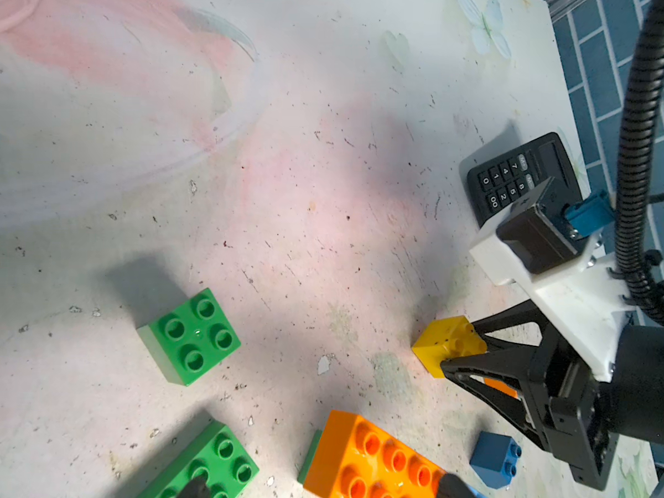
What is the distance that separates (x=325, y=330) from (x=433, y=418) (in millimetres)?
123

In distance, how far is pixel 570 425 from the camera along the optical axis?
0.186 metres

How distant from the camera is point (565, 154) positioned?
1.430ft

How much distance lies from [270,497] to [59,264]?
0.165m

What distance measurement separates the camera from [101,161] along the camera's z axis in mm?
197

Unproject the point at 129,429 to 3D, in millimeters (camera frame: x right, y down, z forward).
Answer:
(-101, 85, 179)

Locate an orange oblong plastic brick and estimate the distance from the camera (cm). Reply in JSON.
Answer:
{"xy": [374, 476], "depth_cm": 14.0}

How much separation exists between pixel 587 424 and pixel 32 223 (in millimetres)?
288

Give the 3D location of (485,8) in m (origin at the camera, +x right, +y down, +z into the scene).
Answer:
(0.191, -0.281, 0.487)

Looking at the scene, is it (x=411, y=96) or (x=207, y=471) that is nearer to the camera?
(x=207, y=471)

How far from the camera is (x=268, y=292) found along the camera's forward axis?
0.778 feet

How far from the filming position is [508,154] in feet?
1.358

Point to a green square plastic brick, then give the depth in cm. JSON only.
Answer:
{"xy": [192, 337], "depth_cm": 16.8}

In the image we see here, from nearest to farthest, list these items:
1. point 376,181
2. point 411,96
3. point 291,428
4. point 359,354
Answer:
point 291,428 → point 359,354 → point 376,181 → point 411,96

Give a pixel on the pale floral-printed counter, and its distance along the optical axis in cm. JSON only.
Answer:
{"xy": [322, 174], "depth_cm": 28.3}

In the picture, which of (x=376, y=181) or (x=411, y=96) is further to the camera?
(x=411, y=96)

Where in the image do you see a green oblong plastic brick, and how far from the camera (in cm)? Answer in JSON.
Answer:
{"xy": [193, 466], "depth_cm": 17.4}

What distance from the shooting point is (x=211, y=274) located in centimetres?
21.8

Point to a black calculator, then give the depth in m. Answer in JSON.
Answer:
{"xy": [516, 174], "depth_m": 0.409}

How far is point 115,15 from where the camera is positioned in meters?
0.217

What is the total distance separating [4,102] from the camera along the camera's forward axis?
178 mm

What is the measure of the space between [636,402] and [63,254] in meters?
0.293
